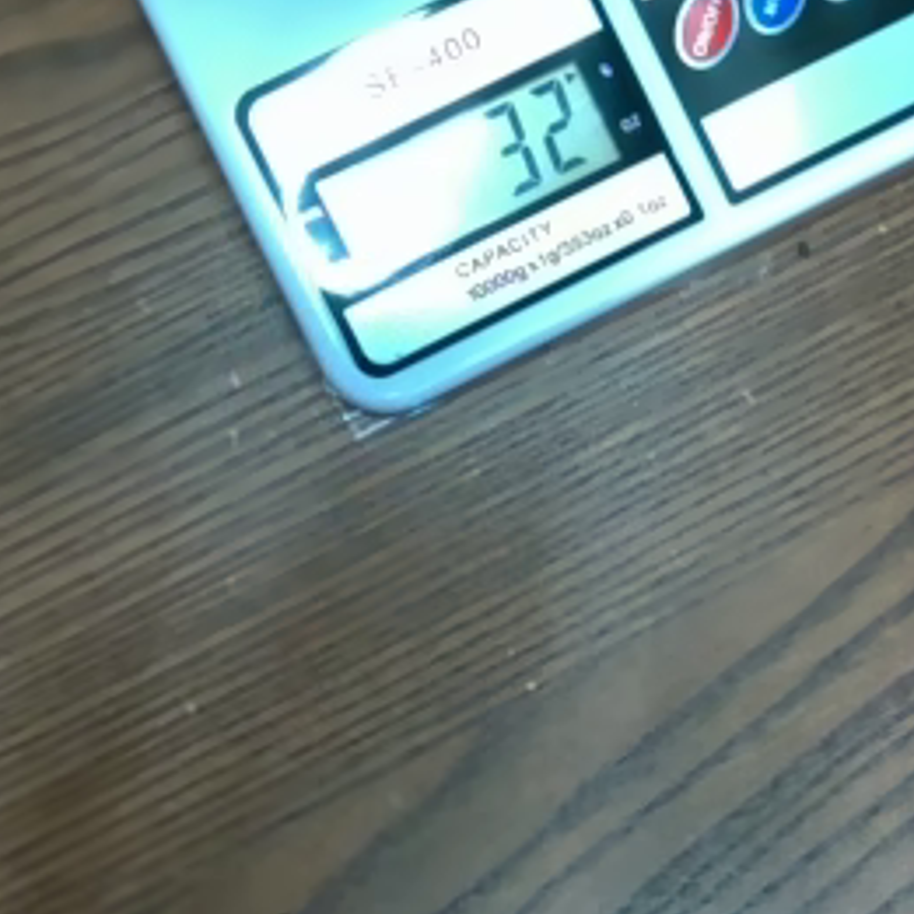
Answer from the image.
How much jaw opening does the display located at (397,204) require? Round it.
2 cm.
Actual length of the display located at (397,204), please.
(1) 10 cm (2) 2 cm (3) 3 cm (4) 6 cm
4
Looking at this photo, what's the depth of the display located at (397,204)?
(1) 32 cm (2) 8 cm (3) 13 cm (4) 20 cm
4
